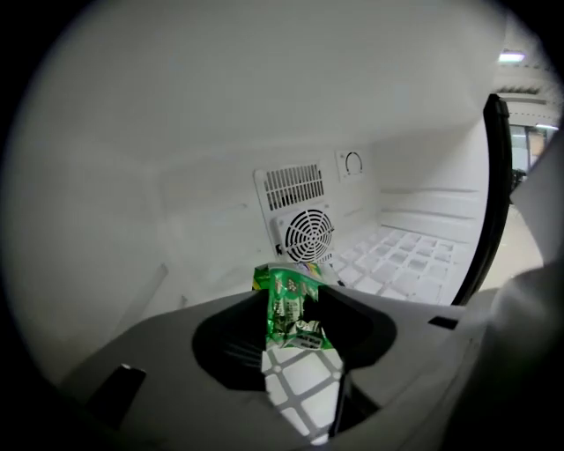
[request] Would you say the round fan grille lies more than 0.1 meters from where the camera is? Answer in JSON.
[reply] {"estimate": true}
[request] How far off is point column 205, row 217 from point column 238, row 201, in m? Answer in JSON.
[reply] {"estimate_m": 0.038}
